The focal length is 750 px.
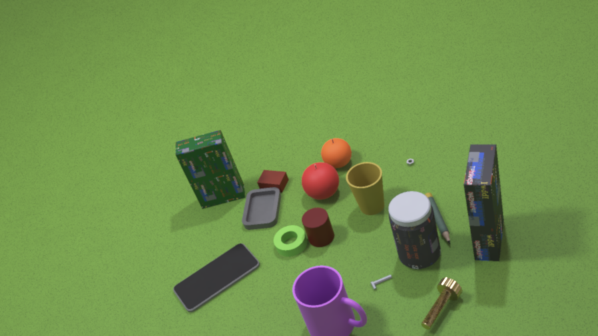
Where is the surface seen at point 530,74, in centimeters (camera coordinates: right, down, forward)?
(48.6, -19.7, 156.9)

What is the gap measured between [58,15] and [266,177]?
1177 mm

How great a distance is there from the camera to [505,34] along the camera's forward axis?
1.689 m

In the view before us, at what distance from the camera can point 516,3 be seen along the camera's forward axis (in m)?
1.762

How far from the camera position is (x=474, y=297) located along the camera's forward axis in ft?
3.972

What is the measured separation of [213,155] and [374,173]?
0.309 meters

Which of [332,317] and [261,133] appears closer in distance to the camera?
[332,317]

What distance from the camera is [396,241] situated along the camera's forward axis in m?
1.251

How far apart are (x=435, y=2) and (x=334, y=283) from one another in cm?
91.4

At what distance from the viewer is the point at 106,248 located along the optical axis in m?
1.511

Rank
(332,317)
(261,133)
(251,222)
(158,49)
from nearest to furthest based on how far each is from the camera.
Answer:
(332,317), (251,222), (261,133), (158,49)

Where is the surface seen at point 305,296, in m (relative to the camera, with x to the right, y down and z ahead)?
(0.010, 0.211, 1.228)

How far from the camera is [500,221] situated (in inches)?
49.27

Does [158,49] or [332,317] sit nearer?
[332,317]

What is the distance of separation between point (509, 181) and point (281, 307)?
1.564 ft

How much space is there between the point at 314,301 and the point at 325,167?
28.6 cm

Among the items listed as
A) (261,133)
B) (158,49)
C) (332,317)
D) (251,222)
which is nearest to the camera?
(332,317)

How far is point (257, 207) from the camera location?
1483 mm

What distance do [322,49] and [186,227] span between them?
0.596 m

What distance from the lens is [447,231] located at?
51.44 inches

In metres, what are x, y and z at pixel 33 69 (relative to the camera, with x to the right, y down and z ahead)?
(-0.752, -0.279, 2.118)

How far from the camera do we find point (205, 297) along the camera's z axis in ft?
4.401

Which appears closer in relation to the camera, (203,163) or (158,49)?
(203,163)
